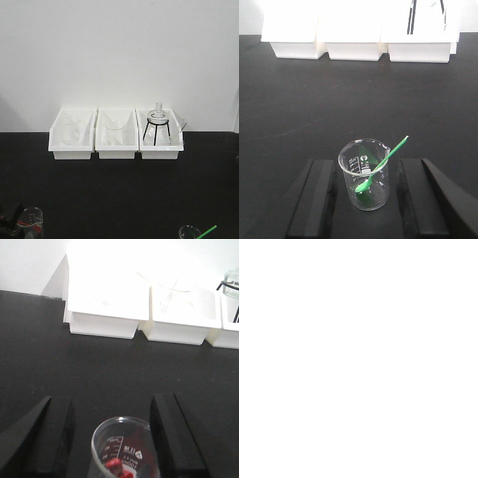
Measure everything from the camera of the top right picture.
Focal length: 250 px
**If I'm looking through this camera, how far away is the green spoon at x=383, y=160, in millimeters? Number only.**
230

**whats closer to the camera the point at x=318, y=24 or the point at x=313, y=212**
point at x=313, y=212

**What's the spatial distance between the green spoon at x=383, y=160 and the point at x=473, y=229, in millimeters? Number only.**
168

**How far back from the lens is the point at x=396, y=211, in millimeters? Number only.**
260

**Which is the closer of the two, the point at x=339, y=79 or the point at x=473, y=229?**
point at x=473, y=229

**Is the point at x=270, y=161 further away from the camera than the point at x=308, y=207? (Y/N)**
Y

**Estimate the real-world distance between the point at x=339, y=79 and the point at x=396, y=211. (Unit: millimeters) Number only.**
330

**Let me check the distance from the point at x=270, y=161 to the point at x=313, y=212. (Unit: millimeters) Number only.**
288

